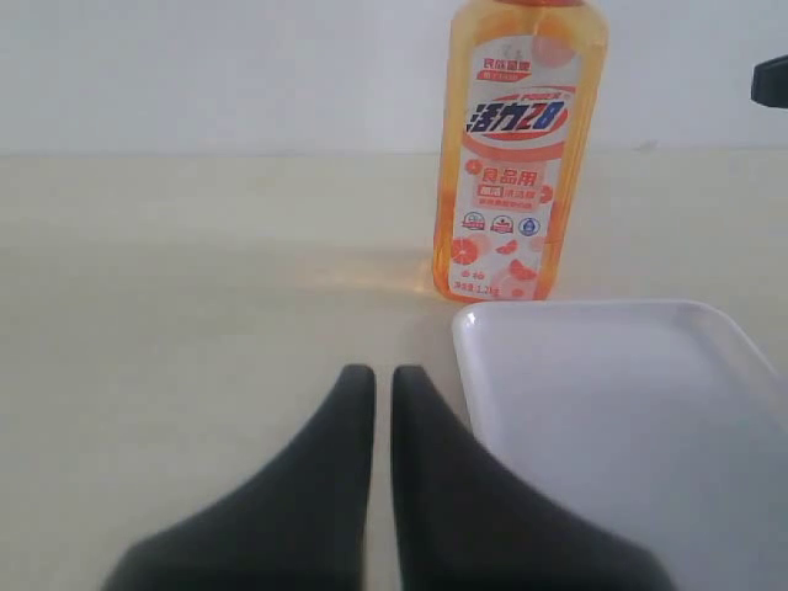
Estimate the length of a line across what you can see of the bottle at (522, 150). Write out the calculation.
True span ≈ 7.7 cm
Edge pixels: (442, 144), (582, 155)
Span in pixels = √((582 - 442)² + (155 - 144)²) = 140 px
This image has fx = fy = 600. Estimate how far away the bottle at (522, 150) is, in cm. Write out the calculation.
Depth = focal length · true span / span in pixels = 600 · 7.7 / 140 = 33.0 cm
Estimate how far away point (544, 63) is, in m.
0.302
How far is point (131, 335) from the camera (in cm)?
39.3
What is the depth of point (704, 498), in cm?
30.2
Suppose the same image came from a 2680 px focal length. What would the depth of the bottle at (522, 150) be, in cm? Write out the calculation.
Depth = focal length · true span / span in pixels = 2680 · 7.7 / 140 = 147.4 cm
